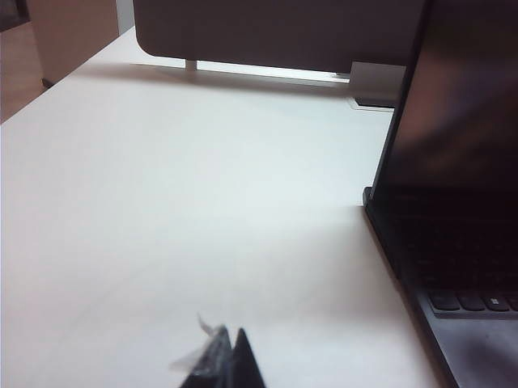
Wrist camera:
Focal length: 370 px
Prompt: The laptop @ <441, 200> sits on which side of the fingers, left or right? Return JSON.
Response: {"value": "right"}

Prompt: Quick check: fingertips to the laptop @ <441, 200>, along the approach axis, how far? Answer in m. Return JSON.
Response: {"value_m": 0.256}

